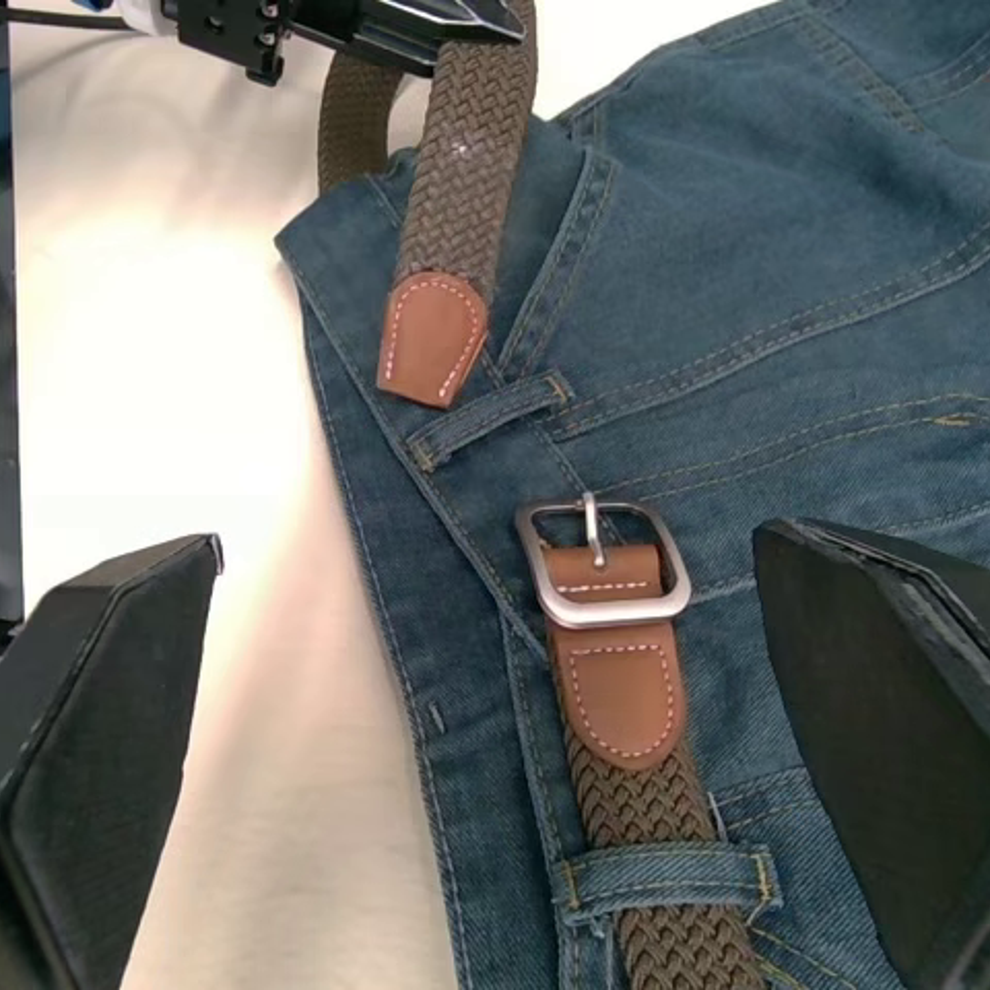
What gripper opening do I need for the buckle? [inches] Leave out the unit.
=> 1.5
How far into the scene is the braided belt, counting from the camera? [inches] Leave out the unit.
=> 9.3
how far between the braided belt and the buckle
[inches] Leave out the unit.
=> 5.1
